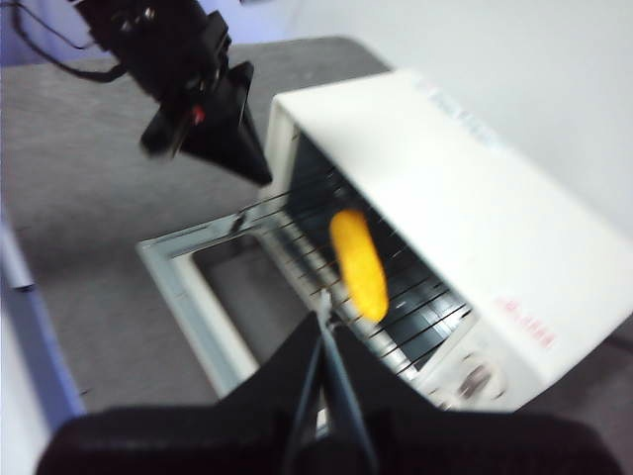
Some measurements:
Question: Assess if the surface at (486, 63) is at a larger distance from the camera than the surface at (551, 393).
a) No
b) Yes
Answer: b

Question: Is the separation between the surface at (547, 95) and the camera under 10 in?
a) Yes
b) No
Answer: b

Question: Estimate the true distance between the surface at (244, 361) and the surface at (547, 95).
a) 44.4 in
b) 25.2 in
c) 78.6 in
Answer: b

